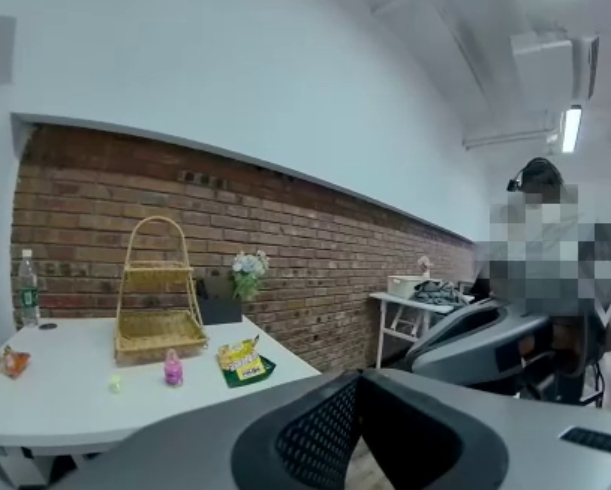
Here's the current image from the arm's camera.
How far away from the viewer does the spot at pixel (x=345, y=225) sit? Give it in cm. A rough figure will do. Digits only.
151
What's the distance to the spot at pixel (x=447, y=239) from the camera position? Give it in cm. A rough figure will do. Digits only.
256
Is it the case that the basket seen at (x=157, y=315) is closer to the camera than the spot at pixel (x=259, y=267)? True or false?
true
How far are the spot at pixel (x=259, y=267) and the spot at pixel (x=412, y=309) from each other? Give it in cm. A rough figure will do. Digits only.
114
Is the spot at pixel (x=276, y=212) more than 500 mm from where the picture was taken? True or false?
true
